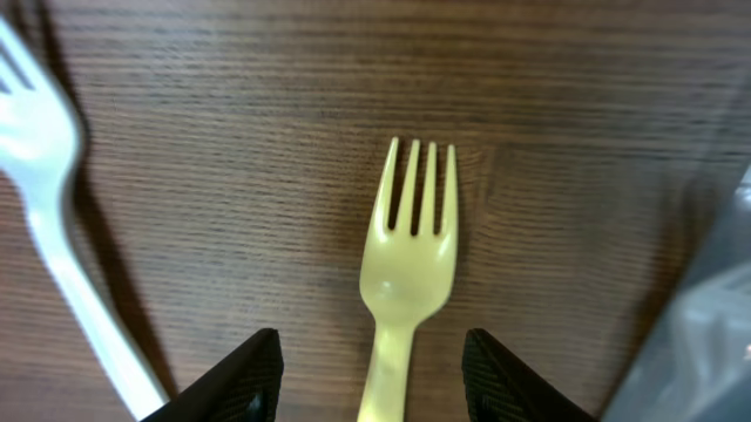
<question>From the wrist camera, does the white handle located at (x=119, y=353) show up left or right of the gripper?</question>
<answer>left</answer>
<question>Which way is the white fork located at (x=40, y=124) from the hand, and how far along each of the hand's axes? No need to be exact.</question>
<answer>9 centimeters left, then 5 centimeters up, then 3 centimeters forward</answer>
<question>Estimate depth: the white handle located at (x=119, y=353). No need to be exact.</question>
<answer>12 centimeters</answer>
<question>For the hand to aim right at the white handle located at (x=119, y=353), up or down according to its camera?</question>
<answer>down</answer>
